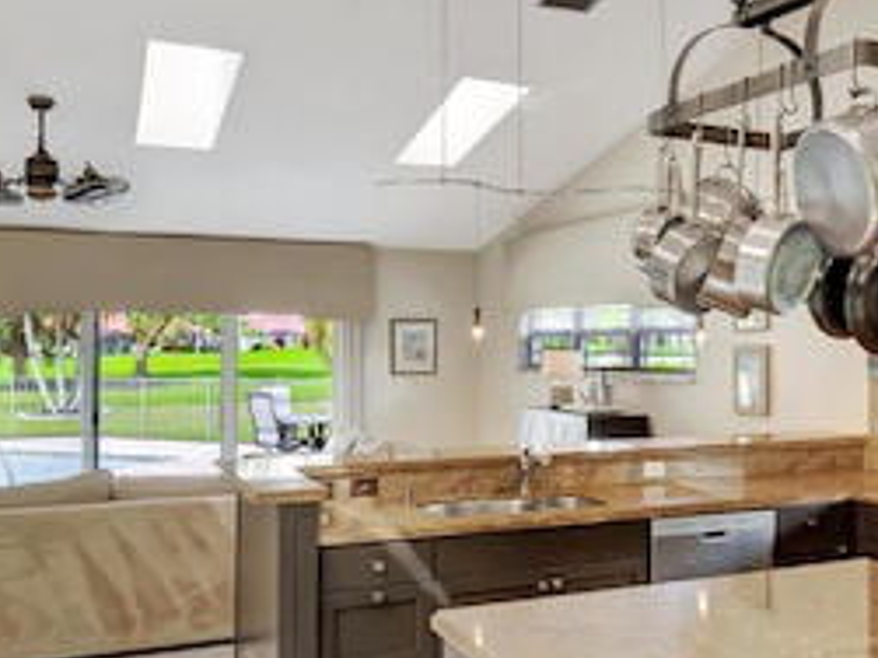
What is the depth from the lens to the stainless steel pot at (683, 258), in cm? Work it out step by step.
Edges: (680, 215), (681, 310)
Real size across the view ≈ 20.2 cm
Size in pixels = √((681 − 680)² + (310 − 215)²) = 95 px
Focal length ≈ 1060 px
Distance = focal length × real size / size in pixels = 1060 × 20.2 / 95 = 225.4 cm
